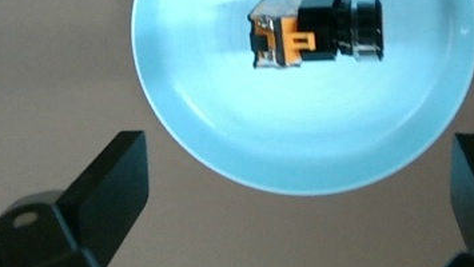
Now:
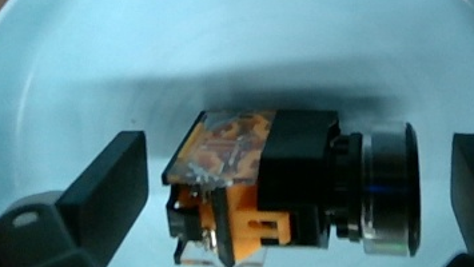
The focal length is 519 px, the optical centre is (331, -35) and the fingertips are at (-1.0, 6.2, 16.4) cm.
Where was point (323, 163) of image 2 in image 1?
[332, 10]
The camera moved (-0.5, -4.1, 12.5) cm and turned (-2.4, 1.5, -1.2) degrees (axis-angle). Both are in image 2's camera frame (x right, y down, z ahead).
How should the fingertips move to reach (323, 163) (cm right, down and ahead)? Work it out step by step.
Match in image 1: (332, 10)
Lens distortion: small
Without the rotation = (332, 10) rotated by (2.4, -1.5, 1.2) degrees = (318, -12)
Parallax in y = -12 - 163 = -175 px
Pixels from centre = -12 - (-35) = 23 px
Depth = (focal length · move down - pixels from centre · move ahead) / parallax = (519 · (-4.1) - 23 · 12.5) / (-175) = (-2127.9 - 287.5) / (-175) = -2415.4 / (-175) = 13.8 cm
Right of the camera = (x - centre x) · depth / focal length = (323 - 331) · 13.8 / 519 = -0.2 cm
Down from the camera = (y - centre y) · depth / focal length = (163 - (-35)) · 13.8 / 519 = 5.3 cm
From the fingertips = (right, down, depth) - fingertips = (-0.2, 5.3, 13.8) - (-1.0, 6.2, 16.4) = (0.8, -0.9, -2.6) cm
Is that point where the fingertips would close? maybe
